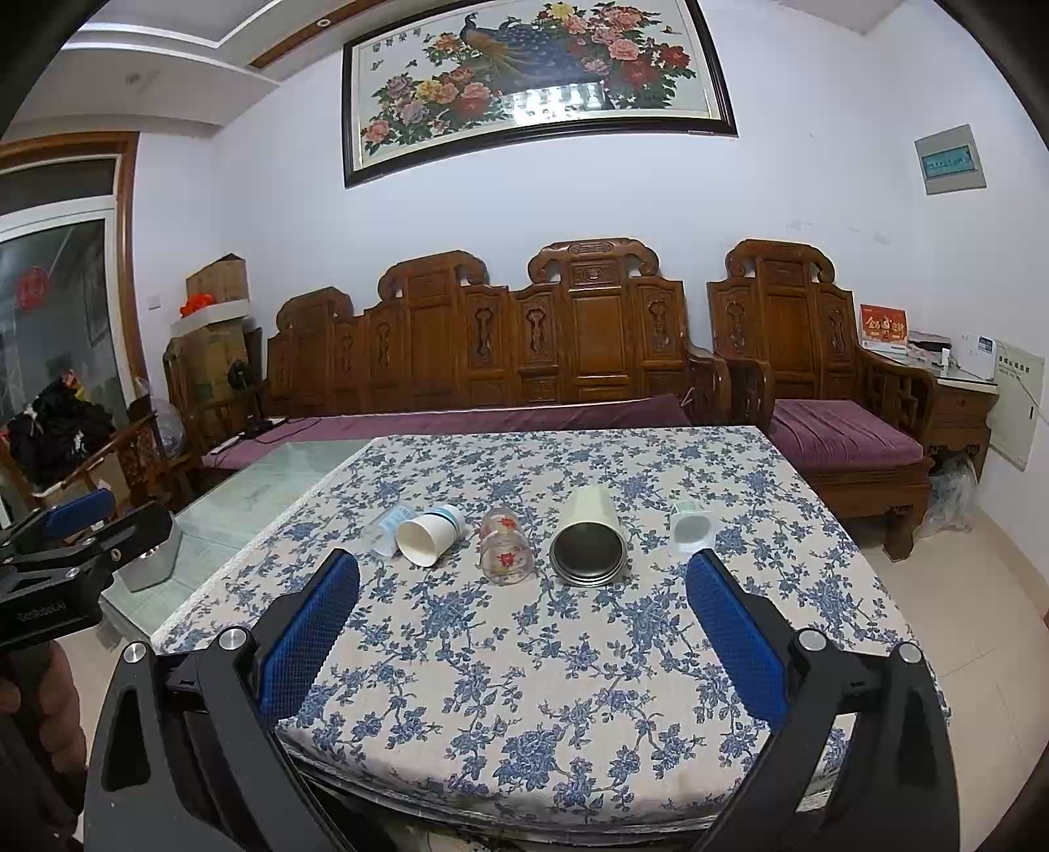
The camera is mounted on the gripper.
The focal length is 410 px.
Input: Before the grasp: does the white paper cup at (424, 537) fit within a 4.3 centimeters grip aperture?
Output: no
Input: The white paper cup at (424, 537) and the blue floral cloth: which one is nearer to the camera?
Output: the blue floral cloth
